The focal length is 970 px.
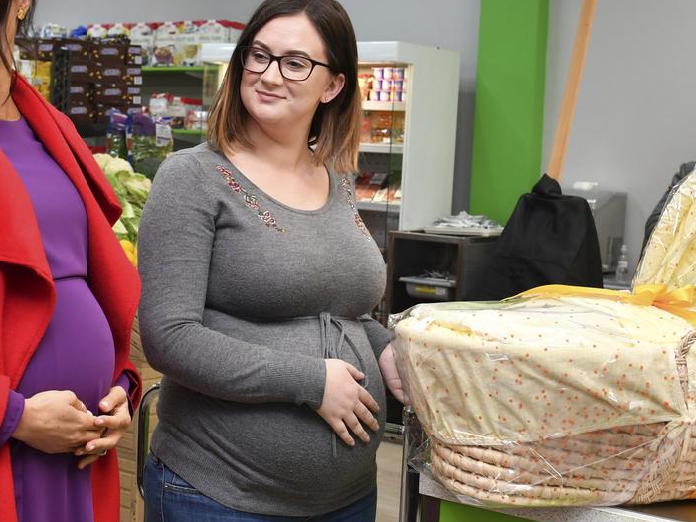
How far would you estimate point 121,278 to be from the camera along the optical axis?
1406 mm

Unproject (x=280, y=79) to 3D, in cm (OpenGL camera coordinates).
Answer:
(-11, 30, -158)

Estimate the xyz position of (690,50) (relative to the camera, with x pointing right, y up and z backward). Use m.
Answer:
(1.92, 1.18, -5.58)

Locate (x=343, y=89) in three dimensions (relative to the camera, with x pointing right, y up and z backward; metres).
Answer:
(-0.01, 0.31, -1.77)

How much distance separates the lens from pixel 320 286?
4.99 ft

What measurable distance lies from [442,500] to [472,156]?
5.01m

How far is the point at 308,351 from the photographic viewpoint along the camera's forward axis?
1502mm

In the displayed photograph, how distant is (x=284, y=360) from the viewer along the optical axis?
1434 millimetres

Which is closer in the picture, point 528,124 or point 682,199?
point 682,199

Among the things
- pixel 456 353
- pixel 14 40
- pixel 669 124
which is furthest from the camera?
pixel 669 124

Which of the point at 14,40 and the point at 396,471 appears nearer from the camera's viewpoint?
the point at 14,40

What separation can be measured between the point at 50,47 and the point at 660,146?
343cm

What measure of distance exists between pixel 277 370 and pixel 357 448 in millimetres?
213

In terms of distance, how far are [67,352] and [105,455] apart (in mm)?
203

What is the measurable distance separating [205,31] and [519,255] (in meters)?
3.93

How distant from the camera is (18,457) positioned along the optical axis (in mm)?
1264

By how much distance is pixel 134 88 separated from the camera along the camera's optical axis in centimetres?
457

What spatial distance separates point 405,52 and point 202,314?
13.6 ft

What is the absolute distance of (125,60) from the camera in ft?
14.8

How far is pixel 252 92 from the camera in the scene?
1580 mm

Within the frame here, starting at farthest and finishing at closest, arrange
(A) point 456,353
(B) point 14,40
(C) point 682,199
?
1. (C) point 682,199
2. (B) point 14,40
3. (A) point 456,353

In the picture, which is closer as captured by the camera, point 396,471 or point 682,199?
point 682,199

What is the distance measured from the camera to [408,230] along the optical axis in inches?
226
